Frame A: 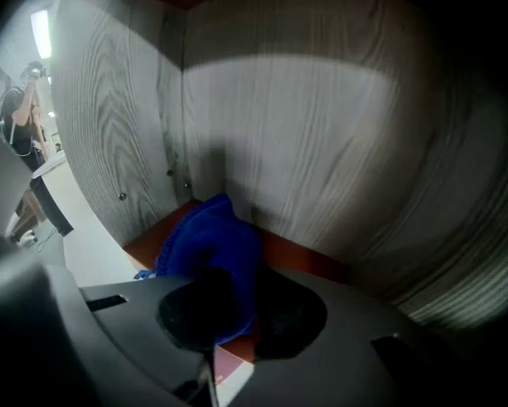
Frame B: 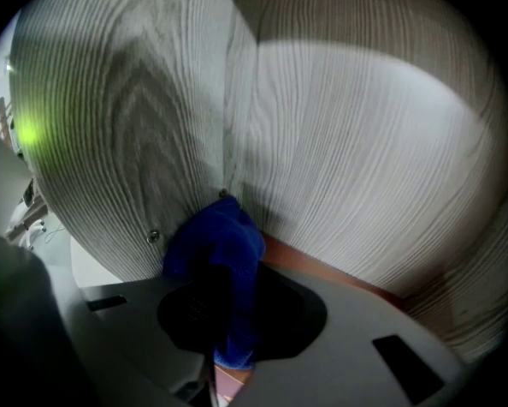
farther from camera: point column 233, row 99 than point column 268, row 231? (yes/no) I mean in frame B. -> no
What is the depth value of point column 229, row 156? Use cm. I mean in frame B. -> approximately 9.8 centimeters
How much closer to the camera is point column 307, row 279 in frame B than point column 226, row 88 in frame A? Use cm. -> 2.4 centimeters
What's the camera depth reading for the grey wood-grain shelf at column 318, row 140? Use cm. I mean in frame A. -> approximately 8.8 centimeters
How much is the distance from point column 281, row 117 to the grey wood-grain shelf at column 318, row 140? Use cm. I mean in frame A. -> approximately 3.4 centimeters
